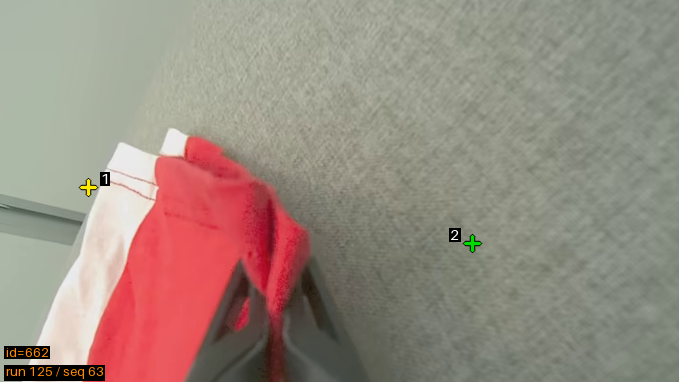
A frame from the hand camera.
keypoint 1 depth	0.685 m
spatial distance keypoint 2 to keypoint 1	0.704 m
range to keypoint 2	0.093 m
